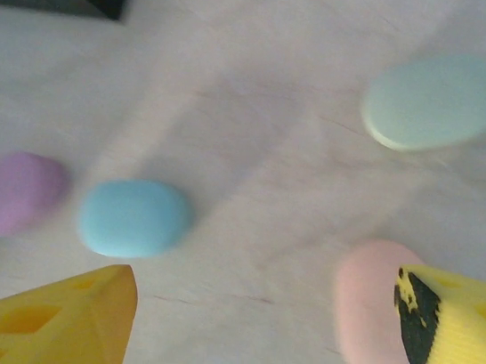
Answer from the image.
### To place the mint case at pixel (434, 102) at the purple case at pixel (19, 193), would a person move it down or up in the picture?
Down

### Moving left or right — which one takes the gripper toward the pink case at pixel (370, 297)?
Right

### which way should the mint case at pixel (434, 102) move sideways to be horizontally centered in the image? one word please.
Left

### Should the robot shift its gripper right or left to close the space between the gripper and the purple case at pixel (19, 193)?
Left

